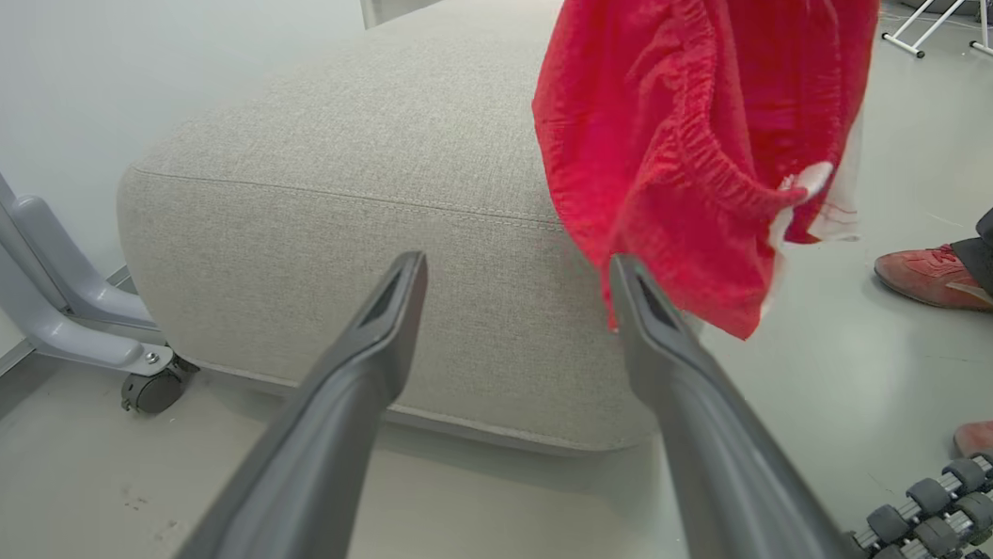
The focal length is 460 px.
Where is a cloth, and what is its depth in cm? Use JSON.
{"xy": [702, 81], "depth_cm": 18.6}
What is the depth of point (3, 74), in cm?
49.6
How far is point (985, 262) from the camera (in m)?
0.641
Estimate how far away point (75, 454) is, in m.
0.509
